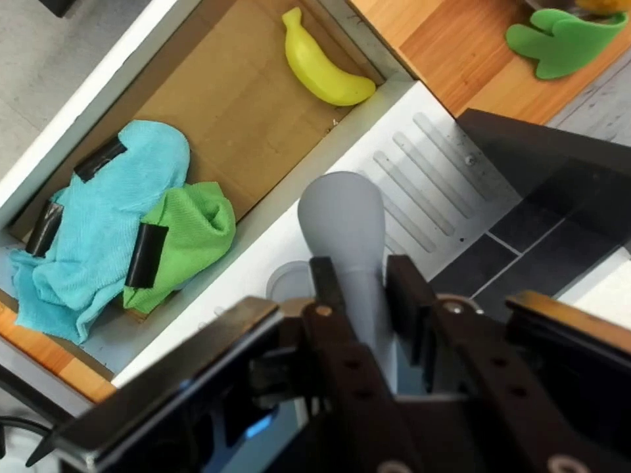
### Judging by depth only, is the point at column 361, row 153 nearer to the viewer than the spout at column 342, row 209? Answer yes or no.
no

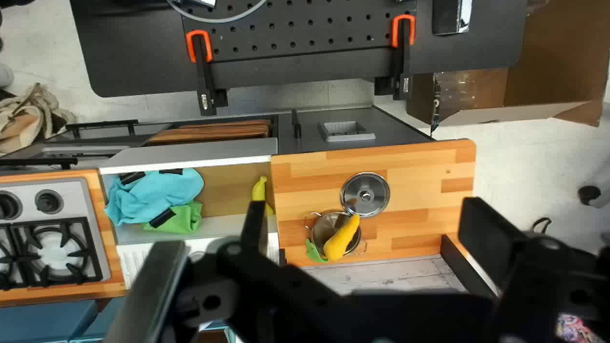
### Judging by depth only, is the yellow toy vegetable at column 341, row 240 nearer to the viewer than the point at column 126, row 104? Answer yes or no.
yes

